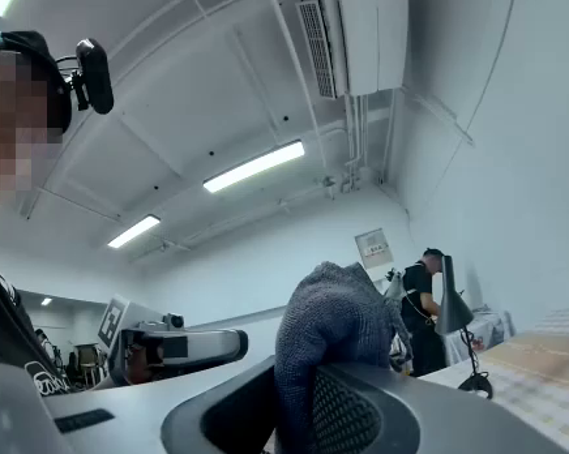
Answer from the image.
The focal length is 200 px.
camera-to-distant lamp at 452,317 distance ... 0.46 m
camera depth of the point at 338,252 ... 3.03 m
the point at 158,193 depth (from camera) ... 2.90 m
